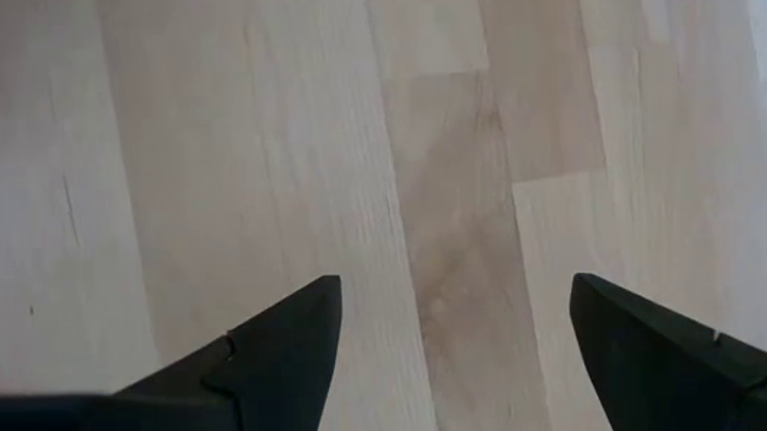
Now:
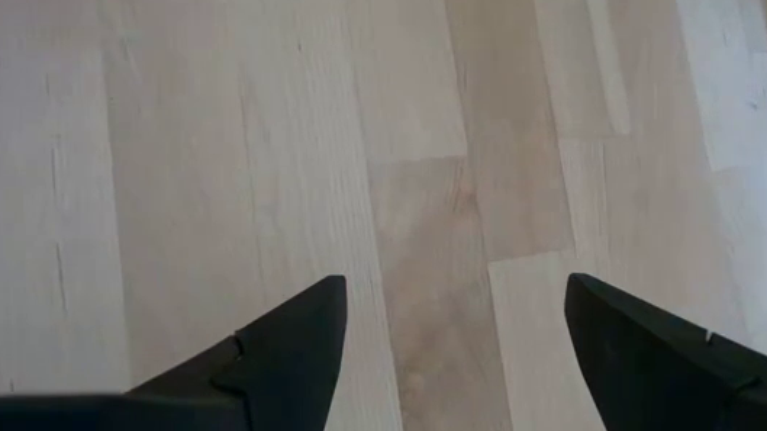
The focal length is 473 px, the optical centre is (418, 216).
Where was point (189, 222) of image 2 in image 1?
[195, 145]
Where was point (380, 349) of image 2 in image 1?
[400, 273]
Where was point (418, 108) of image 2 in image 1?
[433, 17]
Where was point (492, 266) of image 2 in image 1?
[516, 187]
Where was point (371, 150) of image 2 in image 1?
[384, 64]
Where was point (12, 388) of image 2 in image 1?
[34, 312]
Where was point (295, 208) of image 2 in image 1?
[305, 128]
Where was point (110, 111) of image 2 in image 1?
[105, 28]
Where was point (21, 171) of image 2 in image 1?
[18, 95]
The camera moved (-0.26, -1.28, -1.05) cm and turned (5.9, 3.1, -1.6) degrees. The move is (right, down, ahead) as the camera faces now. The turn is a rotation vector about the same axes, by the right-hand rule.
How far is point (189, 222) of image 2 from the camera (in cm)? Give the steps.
Match in image 1: (195, 145)
Lens distortion: small
Without the rotation = (195, 145) rotated by (-5.9, -3.1, 1.6) degrees = (167, 186)
Disparity in y = 186 - 222 = -36 px
Pixels from centre = 186 - 216 = -30 px
Depth = (focal length * move down - pixels from centre * move ahead) / disparity = (473 * (-1.28) - (-30) * (-1.05)) / (-36) = (-605.44 - 31.5) / (-36) = -636.94 / (-36) = 17.7 cm
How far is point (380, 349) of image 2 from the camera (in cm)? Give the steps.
Match in image 1: (400, 273)
Lens distortion: small
Without the rotation = (400, 273) rotated by (-5.9, -3.1, 1.6) degrees = (371, 323)
Disparity in y = 323 - 349 = -26 px
Pixels from centre = 323 - 216 = 107 px
Depth = (focal length * move down - pixels from centre * move ahead) / disparity = (473 * (-1.28) - 107 * (-1.05)) / (-26) = (-605.44 - (-112.35)) / (-26) = -493.09 / (-26) = 19.0 cm
